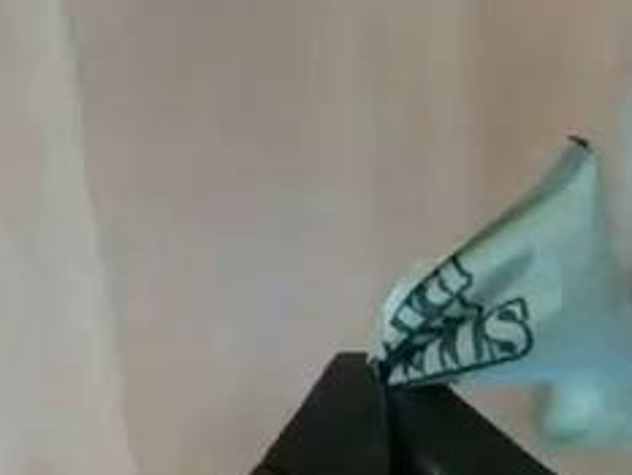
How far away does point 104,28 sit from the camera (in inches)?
5.51

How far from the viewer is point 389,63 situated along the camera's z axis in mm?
144

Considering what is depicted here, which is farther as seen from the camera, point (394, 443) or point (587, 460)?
point (587, 460)

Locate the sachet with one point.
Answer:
(432,346)

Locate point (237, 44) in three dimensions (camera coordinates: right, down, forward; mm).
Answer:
(-13, -31, 142)

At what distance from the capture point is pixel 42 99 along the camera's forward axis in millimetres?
143

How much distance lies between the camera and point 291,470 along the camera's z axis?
74mm

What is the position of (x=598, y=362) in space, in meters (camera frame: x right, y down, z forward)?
(0.049, 0.022, 0.151)

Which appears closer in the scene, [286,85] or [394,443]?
[394,443]

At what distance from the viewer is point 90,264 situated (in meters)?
0.15

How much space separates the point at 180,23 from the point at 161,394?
0.219 feet

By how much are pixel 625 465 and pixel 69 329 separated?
10.8 cm

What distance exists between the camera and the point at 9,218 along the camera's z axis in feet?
0.49

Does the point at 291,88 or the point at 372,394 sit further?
the point at 291,88

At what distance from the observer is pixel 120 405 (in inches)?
6.35

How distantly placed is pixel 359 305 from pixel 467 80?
0.142 feet

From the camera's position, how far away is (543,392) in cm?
16.1
